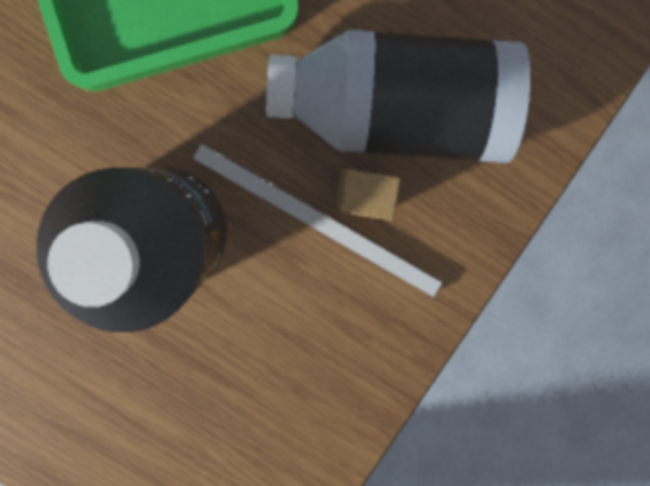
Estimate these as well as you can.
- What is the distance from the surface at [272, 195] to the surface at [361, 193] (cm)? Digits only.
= 7
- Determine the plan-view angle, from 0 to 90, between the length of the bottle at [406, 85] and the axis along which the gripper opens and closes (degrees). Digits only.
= 5
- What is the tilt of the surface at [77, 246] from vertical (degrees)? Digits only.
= 90
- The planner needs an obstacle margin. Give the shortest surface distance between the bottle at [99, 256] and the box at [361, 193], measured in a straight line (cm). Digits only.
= 6
